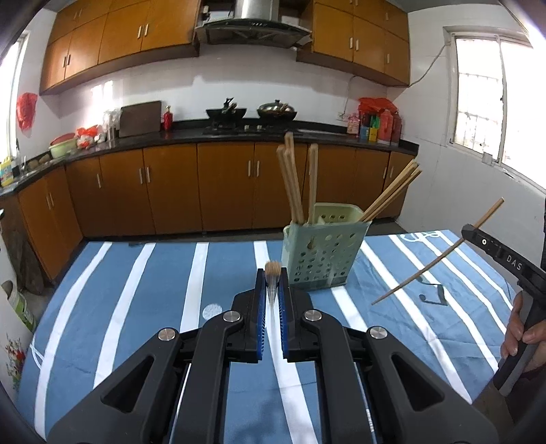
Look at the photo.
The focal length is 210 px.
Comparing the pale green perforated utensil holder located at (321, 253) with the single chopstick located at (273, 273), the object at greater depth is the pale green perforated utensil holder.
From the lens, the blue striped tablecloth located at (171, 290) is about 13.0 in away.
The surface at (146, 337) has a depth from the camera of 9.4 in.
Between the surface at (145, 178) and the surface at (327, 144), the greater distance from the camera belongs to the surface at (327, 144).
